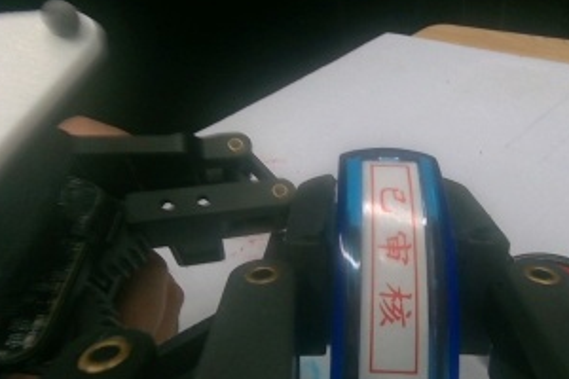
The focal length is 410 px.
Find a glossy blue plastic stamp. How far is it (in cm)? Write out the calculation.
Location: (393, 340)
Opposite edges: (336, 280), (456, 285)
Size in pixels = √((456 - 336)² + (285 - 280)²) = 120 px
True size ≈ 2.2 cm
Distance from the camera = focal length × true size / size in pixels = 410 × 2.2 / 120 = 7.5 cm
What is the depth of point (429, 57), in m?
0.47
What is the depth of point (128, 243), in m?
0.12
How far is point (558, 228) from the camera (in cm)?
24.6
